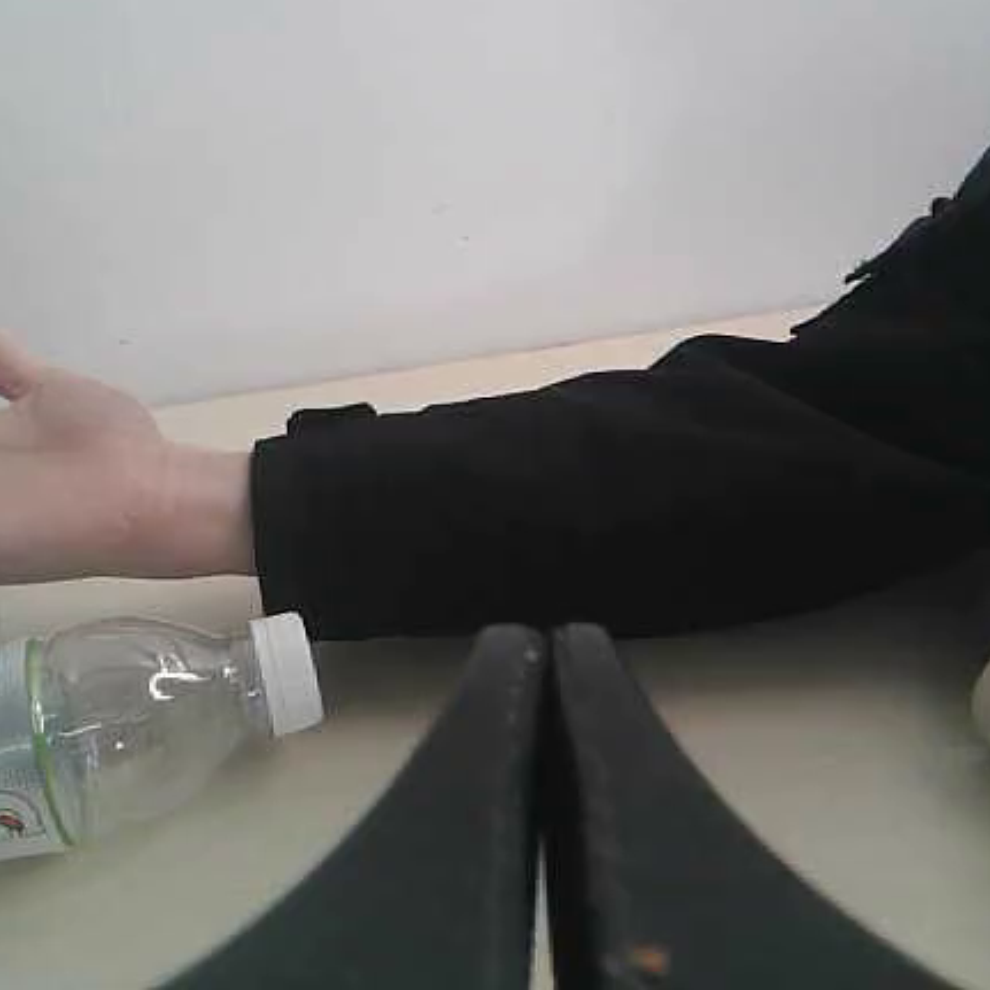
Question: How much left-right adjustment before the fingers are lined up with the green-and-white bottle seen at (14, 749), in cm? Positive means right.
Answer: -15.6

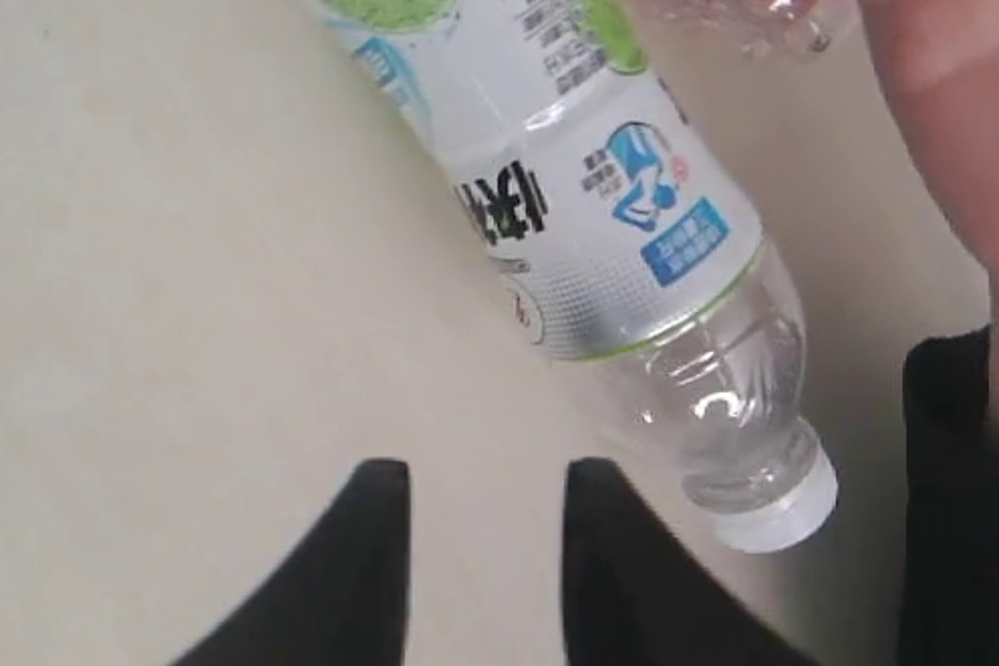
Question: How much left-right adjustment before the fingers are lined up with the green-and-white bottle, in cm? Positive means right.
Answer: 1.0

